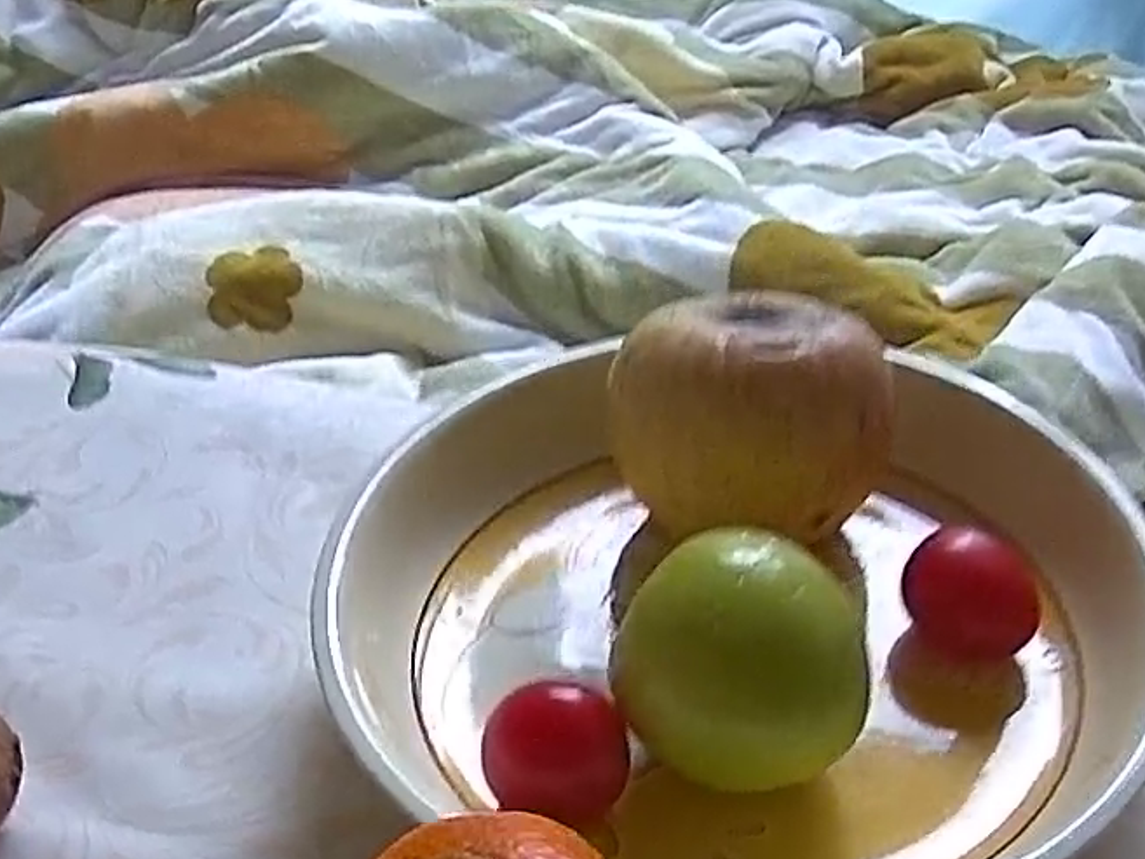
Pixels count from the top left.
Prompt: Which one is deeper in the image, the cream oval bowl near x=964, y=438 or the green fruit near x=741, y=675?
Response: the cream oval bowl

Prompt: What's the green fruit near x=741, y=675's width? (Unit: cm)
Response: 5.0 cm

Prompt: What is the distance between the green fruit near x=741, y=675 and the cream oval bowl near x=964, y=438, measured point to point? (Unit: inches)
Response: 5.1 in

